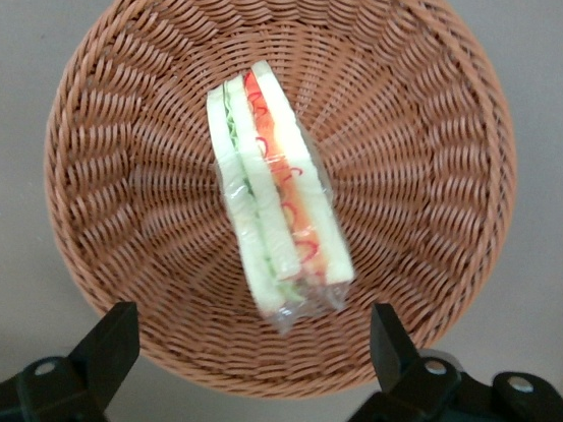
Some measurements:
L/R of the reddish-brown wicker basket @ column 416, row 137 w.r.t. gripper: Right
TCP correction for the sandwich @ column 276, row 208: 0.7 centimeters to the right and 3.5 centimeters up
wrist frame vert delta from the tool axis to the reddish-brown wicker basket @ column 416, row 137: 6.4 centimeters up
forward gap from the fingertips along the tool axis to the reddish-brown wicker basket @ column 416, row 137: 12.7 centimeters
